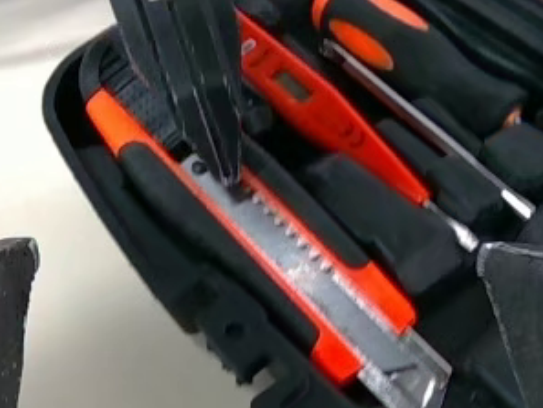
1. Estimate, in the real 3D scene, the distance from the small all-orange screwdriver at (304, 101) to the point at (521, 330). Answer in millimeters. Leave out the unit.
148
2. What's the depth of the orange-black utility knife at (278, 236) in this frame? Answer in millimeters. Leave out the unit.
199
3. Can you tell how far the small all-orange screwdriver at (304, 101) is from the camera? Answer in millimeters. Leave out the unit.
233
